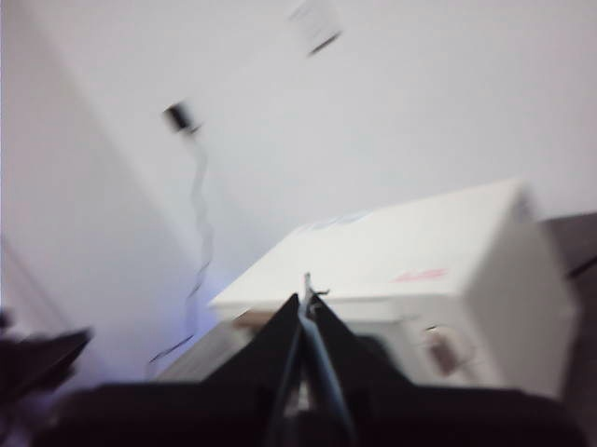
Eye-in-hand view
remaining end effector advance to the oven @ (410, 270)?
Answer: The oven @ (410, 270) is 8.3 inches ahead.
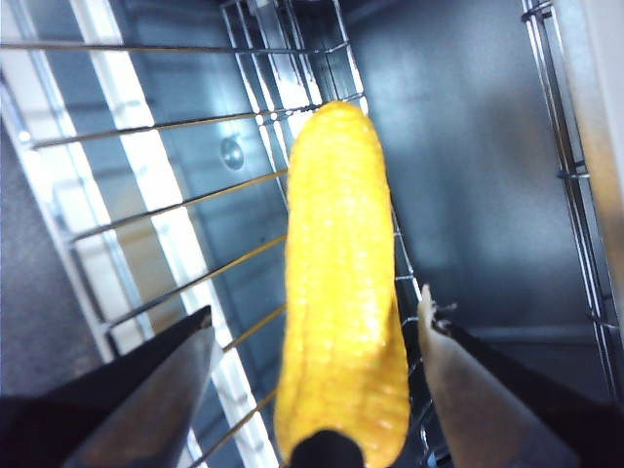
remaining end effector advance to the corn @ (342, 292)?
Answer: The corn @ (342, 292) is 0.3 inches ahead.
